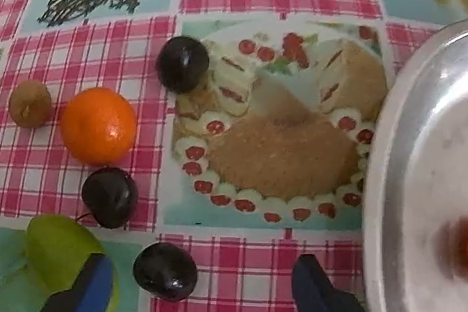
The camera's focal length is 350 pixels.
If the green fruit at <61, 245> and the dark plum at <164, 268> were accidentally swapped, on which side of the dark plum would the green fruit at <61, 245> then be, left or right?
right
Suppose the frame were flipped horizontally; would the dark plum then be leftward of the green fruit at <61, 245>?
yes
